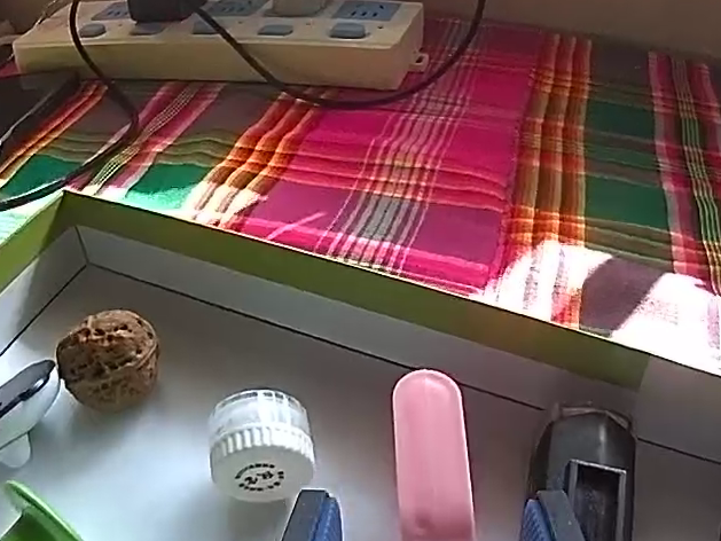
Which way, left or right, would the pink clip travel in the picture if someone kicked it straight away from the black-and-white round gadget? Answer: right
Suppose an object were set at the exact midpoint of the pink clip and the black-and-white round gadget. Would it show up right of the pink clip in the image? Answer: no
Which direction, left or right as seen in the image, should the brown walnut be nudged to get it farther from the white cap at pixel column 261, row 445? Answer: left
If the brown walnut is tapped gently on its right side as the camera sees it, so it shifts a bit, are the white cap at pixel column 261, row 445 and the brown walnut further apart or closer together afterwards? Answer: further apart
